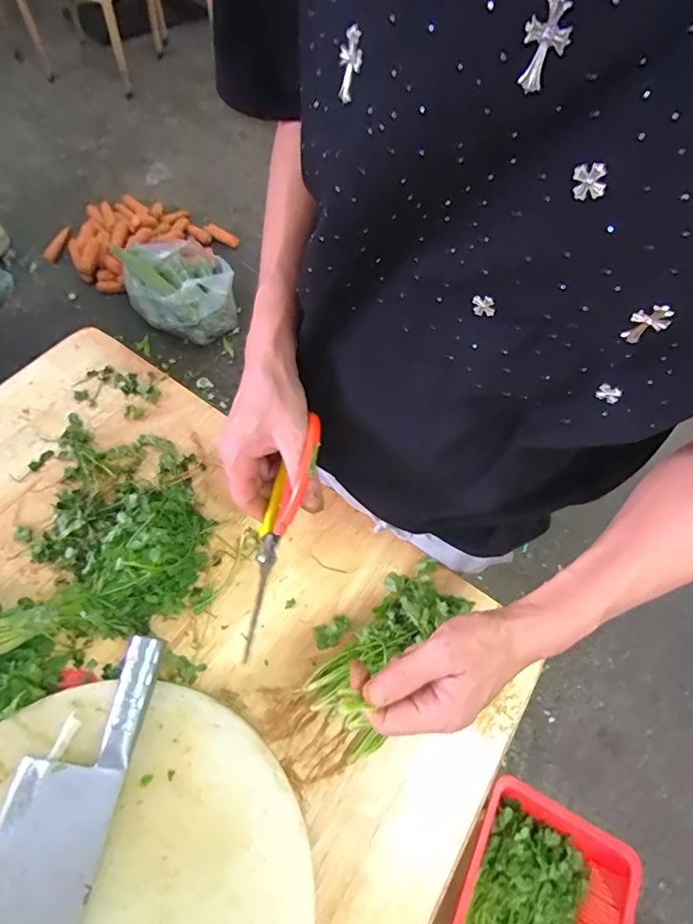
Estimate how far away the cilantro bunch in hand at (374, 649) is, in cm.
52.3
